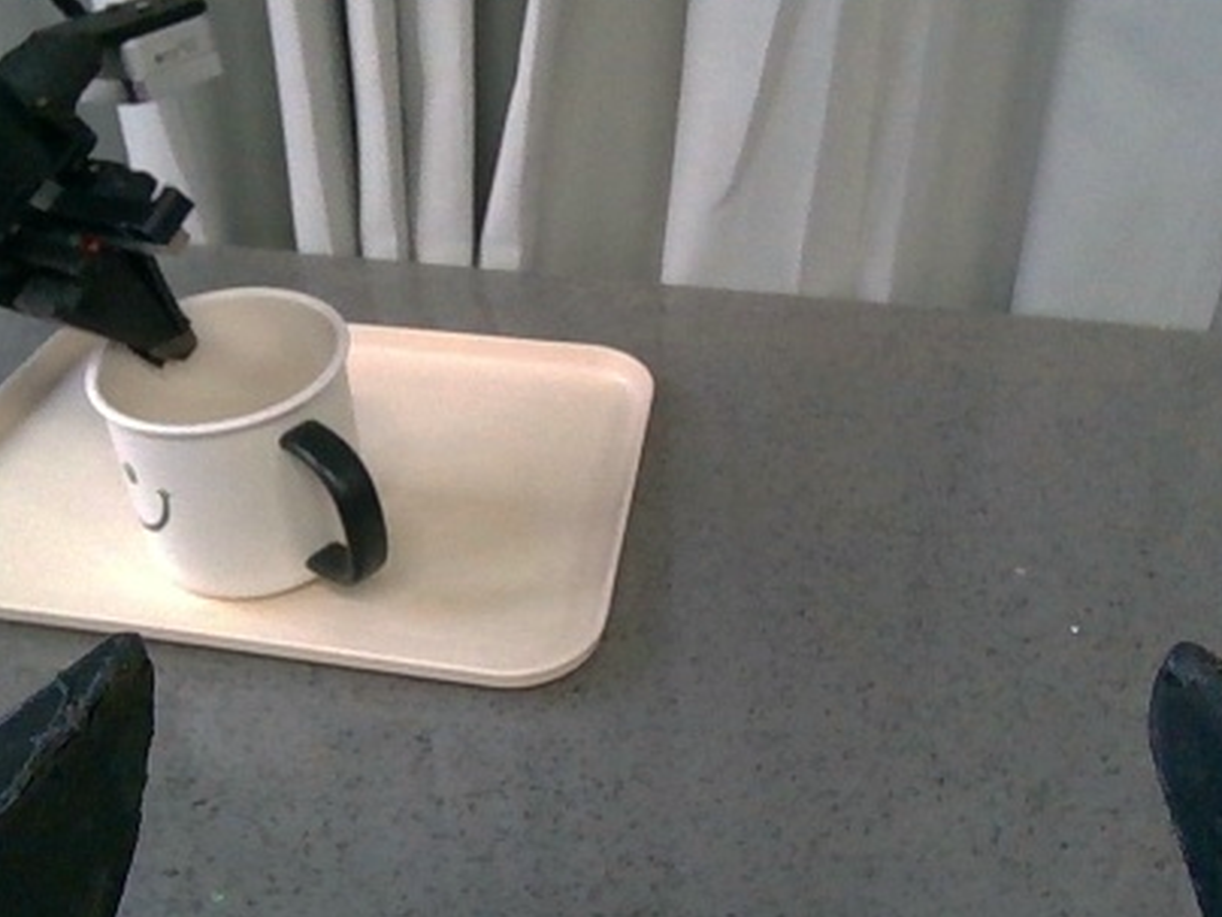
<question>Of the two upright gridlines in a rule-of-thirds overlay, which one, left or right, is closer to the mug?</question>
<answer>left</answer>
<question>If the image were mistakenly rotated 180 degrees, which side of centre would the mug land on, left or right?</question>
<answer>right</answer>
